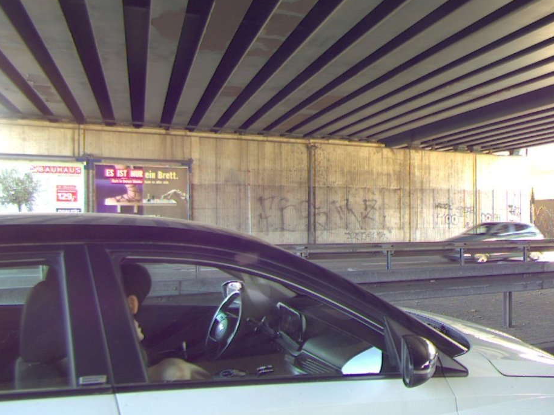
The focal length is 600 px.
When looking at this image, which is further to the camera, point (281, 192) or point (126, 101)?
point (281, 192)

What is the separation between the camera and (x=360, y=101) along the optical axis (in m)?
22.2

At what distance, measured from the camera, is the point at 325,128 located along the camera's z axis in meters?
27.9

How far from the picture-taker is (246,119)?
27.4 meters

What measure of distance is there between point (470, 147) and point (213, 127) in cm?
1374

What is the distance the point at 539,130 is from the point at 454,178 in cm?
518

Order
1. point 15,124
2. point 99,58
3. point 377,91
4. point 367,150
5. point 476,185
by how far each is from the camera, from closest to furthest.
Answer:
point 99,58 → point 377,91 → point 15,124 → point 367,150 → point 476,185

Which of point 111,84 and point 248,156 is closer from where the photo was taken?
point 111,84

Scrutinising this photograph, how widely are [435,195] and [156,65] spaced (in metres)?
18.1

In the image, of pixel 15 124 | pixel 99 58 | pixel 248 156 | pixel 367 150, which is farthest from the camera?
pixel 367 150

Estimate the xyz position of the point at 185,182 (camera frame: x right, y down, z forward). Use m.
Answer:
(-3.66, -0.99, 25.75)

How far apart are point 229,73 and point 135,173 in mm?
9423

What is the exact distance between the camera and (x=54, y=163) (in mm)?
24074

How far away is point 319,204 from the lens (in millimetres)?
27889

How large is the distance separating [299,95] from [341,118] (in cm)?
536

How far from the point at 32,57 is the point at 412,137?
1907 centimetres

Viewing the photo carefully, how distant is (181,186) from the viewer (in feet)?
84.3

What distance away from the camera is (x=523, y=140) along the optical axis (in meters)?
30.9

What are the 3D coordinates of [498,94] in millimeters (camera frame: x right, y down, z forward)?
(7223, -3565, 18668)

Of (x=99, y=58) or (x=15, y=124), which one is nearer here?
(x=99, y=58)

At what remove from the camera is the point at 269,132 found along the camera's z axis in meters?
27.4

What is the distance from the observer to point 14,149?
23.5 m

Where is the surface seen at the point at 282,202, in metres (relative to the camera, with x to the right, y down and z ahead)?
(0.30, -0.22, 27.26)
